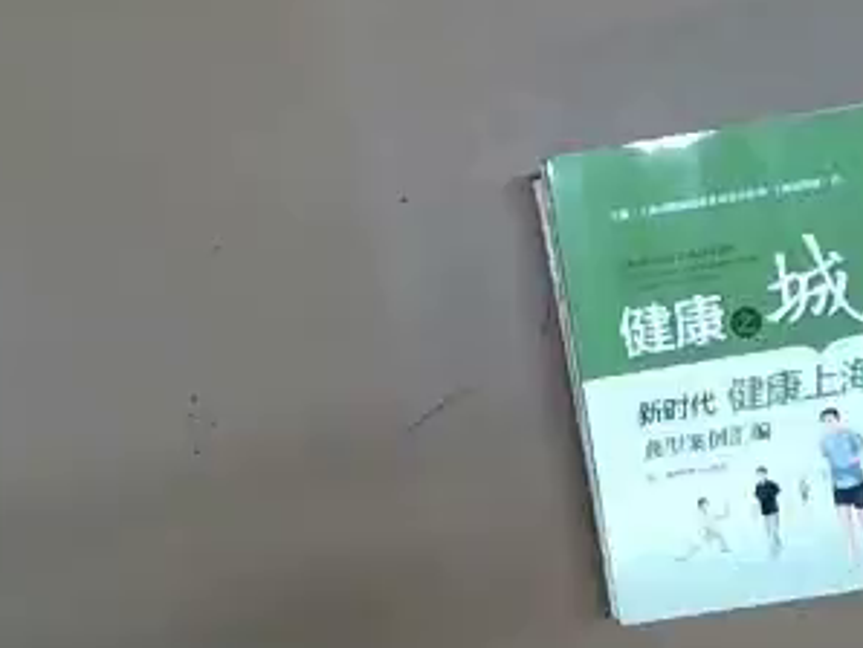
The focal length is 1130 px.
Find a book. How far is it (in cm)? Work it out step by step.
Position in the image: (731, 267)
Opposite edges: (711, 130), (783, 599)
Size in the image = sqrt((783 - 711)^2 + (599 - 130)^2) = 474 px
True size: about 23.9 cm
Distance from the camera = focal length * true size / size in the image = 1130 * 23.9 / 474 = 57.0 cm
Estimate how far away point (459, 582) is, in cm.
60.9
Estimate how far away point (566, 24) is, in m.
0.595
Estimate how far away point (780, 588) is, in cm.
56.9
